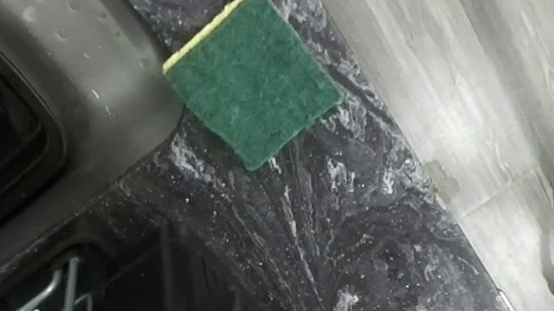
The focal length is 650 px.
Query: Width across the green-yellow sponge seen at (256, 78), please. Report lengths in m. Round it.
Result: Measured across, the green-yellow sponge seen at (256, 78) comes to 0.07 m.
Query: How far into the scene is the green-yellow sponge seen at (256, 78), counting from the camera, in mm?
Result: The green-yellow sponge seen at (256, 78) appears at a camera distance of 361 mm.
